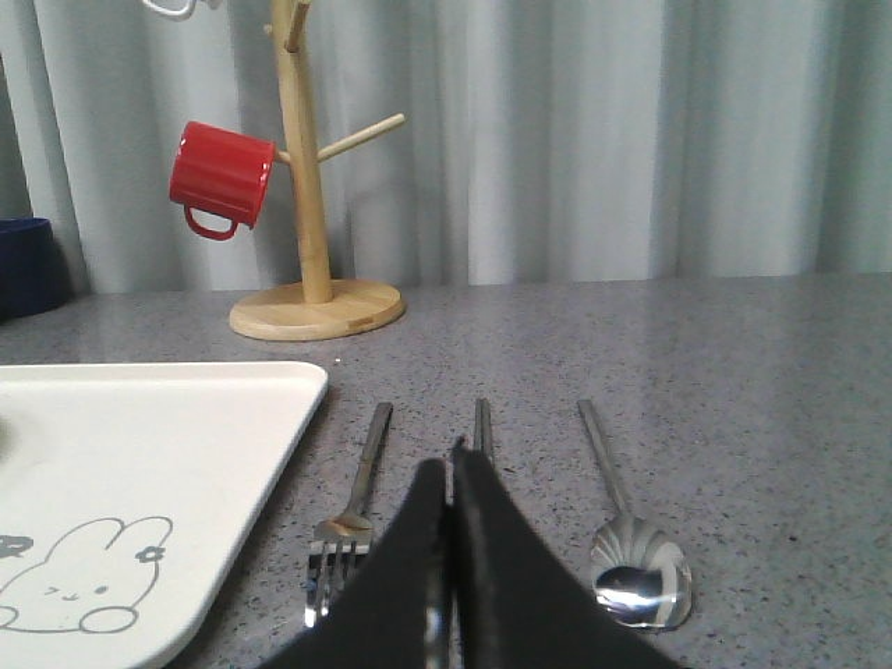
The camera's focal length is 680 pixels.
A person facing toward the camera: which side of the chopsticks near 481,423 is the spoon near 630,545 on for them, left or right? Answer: left
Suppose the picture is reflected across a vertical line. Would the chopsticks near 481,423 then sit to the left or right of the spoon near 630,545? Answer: right
